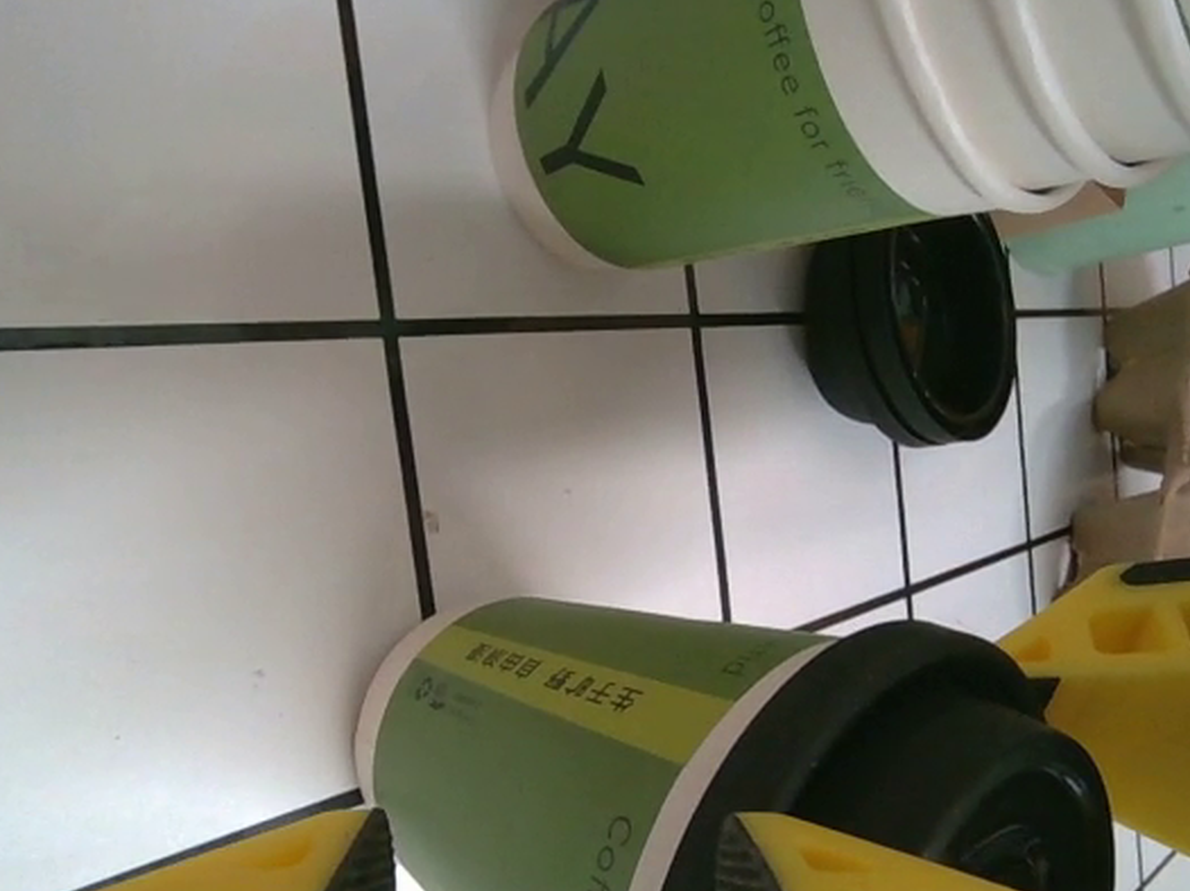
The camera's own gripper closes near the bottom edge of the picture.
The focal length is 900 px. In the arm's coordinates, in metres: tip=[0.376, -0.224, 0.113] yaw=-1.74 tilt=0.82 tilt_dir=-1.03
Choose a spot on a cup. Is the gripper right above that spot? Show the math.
Cup: at (571, 815)
Going straight down, the gripper lands at: (216, 718)
Error right in the image ~ 0.019 m
Error up in the image ~ -0.004 m
Image right, in the arm's axes = (cos(yaw), sin(yaw)) = (cos(-1.74), sin(-1.74)) = (-0.168, -0.986)
Image up, in the arm's axes = (-sin(yaw), cos(yaw)) = (0.986, -0.168)
Move = error right * image right + error up * image up = 0.019 * (-0.168, -0.986) + (-0.004) * (0.986, -0.168) = (-0.007, -0.018) m
Target = tip + move = (0.376, -0.224) + (-0.007, -0.018) = (0.369, -0.242) m
Length of the move = sqrt((-0.007)**2 + (-0.018)**2) = 0.019 m
Lined up (within 0.02 m)? 0.019 < 0.02, so yes
